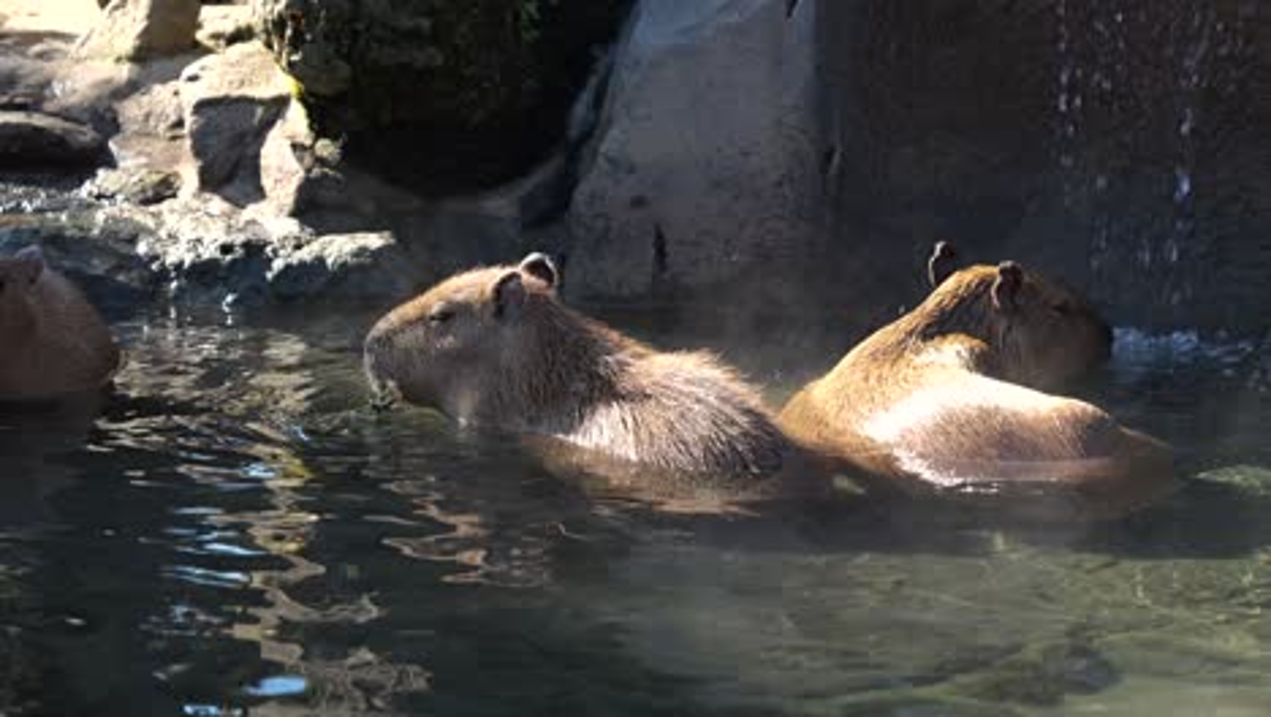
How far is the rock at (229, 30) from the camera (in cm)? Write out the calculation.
Opposite edges: (196, 32), (255, 32)
Real span ≈ 31.4 cm
Apparent span = 255 - 196 = 59 px
Focal length ≈ 2070 px
Depth = focal length × real span / apparent span = 2070 × 31.4 / 59 = 1101.7 cm
